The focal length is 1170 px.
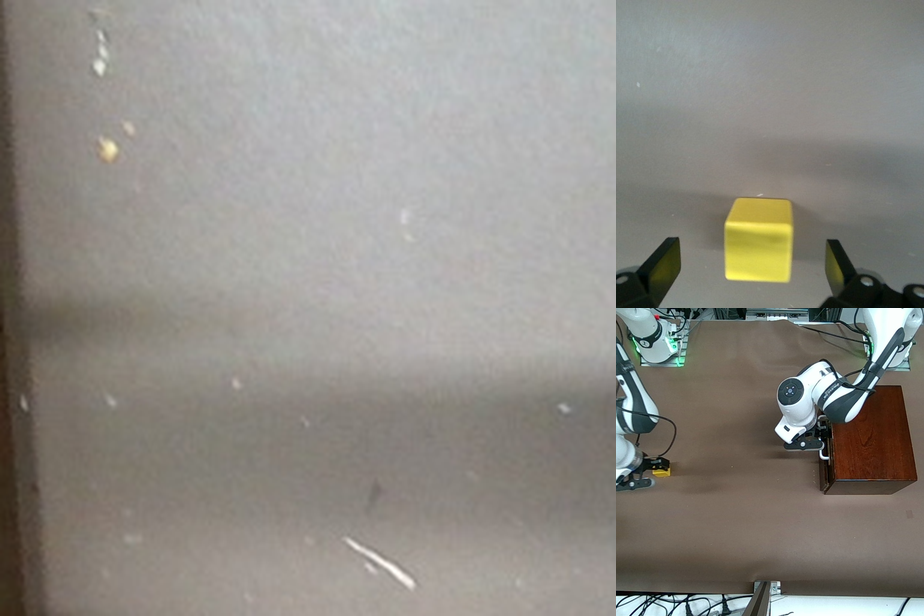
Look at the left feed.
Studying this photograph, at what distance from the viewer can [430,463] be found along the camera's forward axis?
24.8 centimetres

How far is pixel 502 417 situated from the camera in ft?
0.81

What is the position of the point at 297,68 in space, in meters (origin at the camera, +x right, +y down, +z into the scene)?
(-0.003, -0.048, 0.241)

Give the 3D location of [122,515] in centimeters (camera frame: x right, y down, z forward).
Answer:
(-4.2, 4.6, 25.7)

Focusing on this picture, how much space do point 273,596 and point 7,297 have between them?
0.09 metres

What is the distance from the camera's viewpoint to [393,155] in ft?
0.79

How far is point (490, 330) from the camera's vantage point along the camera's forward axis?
0.798 ft

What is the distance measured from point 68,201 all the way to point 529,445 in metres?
0.11

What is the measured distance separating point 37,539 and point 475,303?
0.11m

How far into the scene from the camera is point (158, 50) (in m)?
0.24

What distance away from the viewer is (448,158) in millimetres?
240

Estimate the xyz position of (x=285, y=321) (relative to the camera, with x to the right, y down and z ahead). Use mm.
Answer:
(-5, 3, 248)

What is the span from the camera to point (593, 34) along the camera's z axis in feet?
0.77

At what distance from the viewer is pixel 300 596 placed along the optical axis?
0.837 feet

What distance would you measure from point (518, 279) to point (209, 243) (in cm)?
6.3

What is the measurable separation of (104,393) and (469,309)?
8.0cm

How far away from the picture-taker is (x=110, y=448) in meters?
0.26
